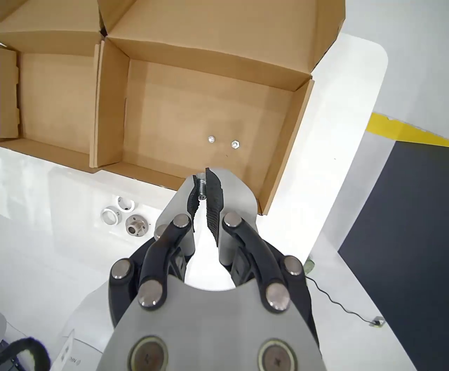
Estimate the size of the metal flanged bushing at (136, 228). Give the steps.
Real size: about 5.0 cm
Endpoints: (136, 214), (136, 236)
Apparent size = 236 - 214 = 22 px
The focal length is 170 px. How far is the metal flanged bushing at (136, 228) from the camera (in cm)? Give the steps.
Distance from the camera = focal length * real size / apparent size = 170 * 5.0 / 22 = 38.6 cm
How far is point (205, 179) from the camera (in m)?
0.128
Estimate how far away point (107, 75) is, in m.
0.274
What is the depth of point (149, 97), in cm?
32.0
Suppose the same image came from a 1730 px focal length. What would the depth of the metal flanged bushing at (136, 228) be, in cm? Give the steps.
Distance from the camera = focal length * real size / apparent size = 1730 * 5.0 / 22 = 393.2 cm
